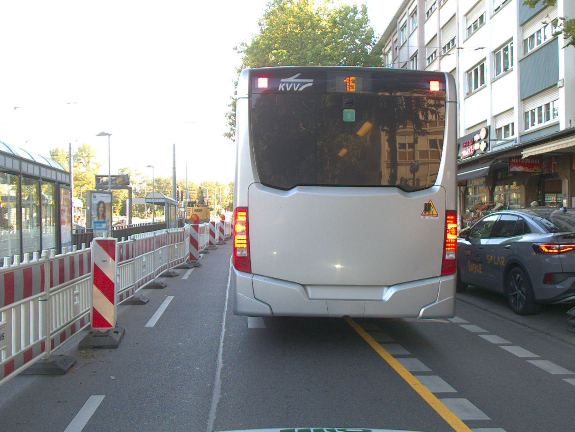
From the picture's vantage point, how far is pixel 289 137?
20.5 feet

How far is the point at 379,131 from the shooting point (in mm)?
6310

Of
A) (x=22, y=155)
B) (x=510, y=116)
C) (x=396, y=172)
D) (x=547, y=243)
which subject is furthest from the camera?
(x=510, y=116)

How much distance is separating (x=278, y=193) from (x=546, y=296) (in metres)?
4.69

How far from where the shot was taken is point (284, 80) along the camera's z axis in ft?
20.4

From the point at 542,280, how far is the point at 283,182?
460cm

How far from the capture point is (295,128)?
6253 millimetres

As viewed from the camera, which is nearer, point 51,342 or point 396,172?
point 51,342

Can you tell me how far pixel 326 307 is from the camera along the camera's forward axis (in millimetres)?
6270

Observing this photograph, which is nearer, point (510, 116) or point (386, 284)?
point (386, 284)

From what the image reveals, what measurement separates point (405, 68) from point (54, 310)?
4.73 m

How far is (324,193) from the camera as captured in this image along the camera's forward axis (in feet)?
20.4

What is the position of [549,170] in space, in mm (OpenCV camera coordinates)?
(9550, -1590, 20986)

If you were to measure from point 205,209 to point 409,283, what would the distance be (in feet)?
190

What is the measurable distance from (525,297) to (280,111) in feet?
17.0

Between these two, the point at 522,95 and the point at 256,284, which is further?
the point at 522,95

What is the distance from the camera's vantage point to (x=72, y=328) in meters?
6.81

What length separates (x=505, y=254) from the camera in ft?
31.1

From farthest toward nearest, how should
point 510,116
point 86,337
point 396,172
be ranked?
point 510,116
point 86,337
point 396,172

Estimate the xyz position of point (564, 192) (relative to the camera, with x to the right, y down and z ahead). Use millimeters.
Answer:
(9533, -761, 19850)

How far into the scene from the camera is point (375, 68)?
20.9 ft

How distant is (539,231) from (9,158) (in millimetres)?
10116

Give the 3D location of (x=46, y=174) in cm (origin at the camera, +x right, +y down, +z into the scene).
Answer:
(-594, -98, 1441)
